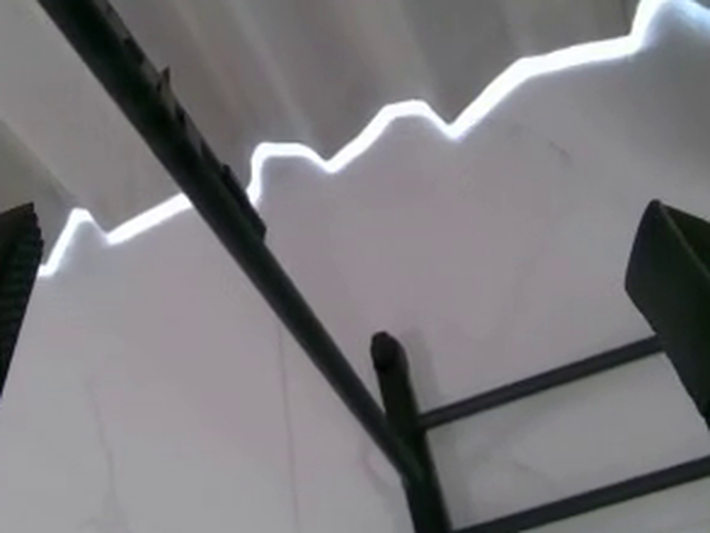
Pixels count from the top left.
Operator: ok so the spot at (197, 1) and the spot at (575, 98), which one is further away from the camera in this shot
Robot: The spot at (575, 98), by depth.
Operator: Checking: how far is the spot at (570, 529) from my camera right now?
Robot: It's about 31.1 in away.
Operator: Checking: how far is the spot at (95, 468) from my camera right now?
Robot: 38.2 in.
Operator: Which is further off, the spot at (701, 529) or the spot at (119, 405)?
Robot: The spot at (119, 405) lies farther out.
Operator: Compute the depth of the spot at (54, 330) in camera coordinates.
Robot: Roughly 43.7 in.
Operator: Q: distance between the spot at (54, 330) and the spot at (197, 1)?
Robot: Best guess: 20.7 in.
